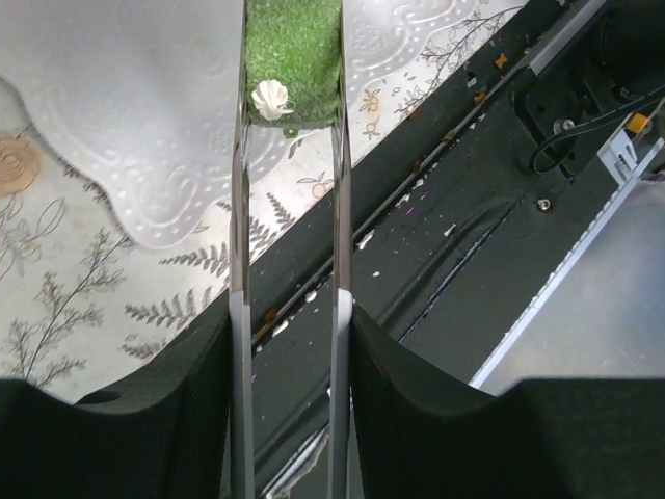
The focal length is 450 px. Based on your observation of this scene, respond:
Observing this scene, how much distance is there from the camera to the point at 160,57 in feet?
0.728

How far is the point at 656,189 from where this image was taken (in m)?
0.370

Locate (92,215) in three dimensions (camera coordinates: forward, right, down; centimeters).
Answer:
(21.3, -11.9, -1.7)

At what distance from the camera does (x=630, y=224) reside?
1.176 ft

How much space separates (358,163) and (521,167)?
0.122 m

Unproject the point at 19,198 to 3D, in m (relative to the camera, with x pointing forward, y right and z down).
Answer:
(0.200, -0.148, -0.024)

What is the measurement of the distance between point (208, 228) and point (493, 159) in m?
0.195

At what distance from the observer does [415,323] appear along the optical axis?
0.282m

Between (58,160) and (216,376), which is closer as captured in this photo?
(216,376)

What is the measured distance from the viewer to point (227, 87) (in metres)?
0.235

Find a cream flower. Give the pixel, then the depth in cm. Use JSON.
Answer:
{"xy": [272, 99], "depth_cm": 16.5}

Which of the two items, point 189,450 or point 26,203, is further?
point 26,203

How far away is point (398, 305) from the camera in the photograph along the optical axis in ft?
0.912

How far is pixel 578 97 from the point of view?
32.9cm

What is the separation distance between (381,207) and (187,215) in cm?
11.7

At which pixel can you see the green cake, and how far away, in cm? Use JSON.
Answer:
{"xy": [299, 42], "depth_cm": 16.1}

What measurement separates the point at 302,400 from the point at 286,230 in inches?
3.83

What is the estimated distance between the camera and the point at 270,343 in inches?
9.71

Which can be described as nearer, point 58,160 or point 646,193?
point 58,160
